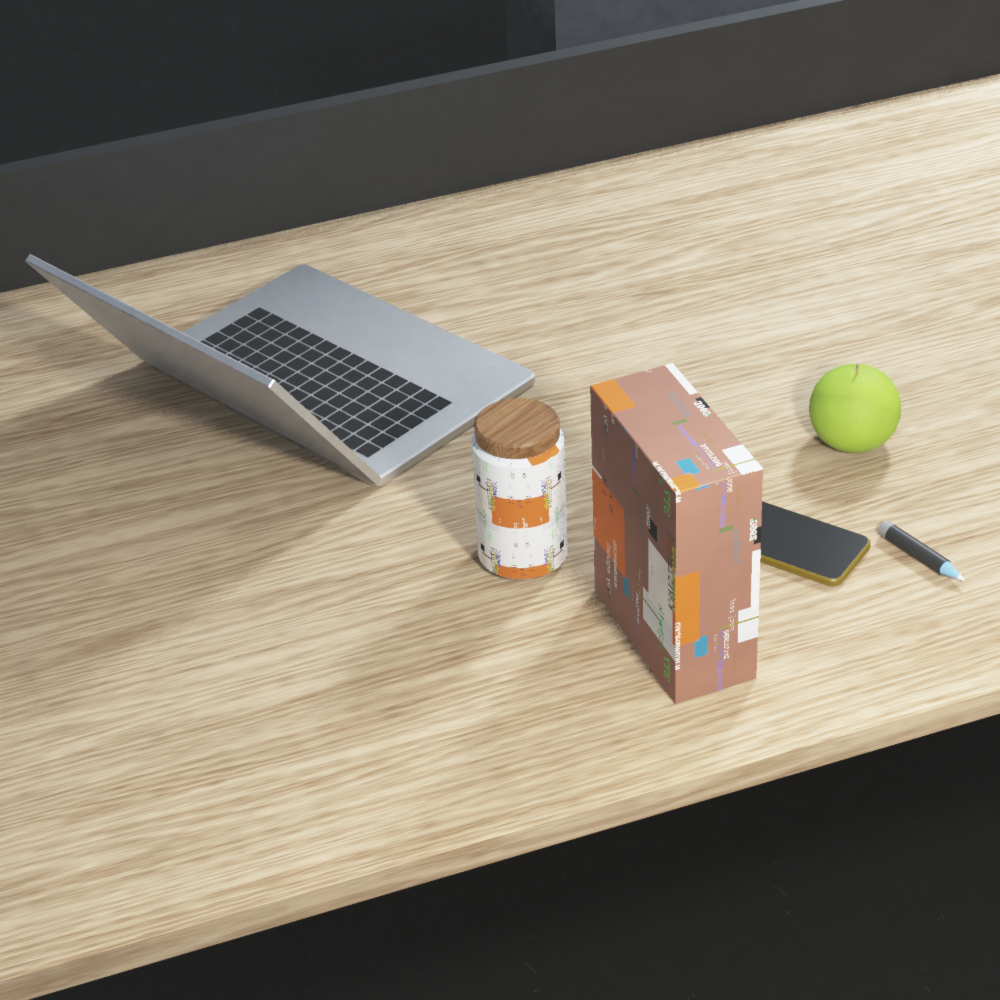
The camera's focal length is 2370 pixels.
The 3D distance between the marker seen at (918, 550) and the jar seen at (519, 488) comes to 0.35 meters.
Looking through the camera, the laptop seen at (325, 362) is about 2.28 meters away.
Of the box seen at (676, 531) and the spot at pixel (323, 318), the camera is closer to the box seen at (676, 531).
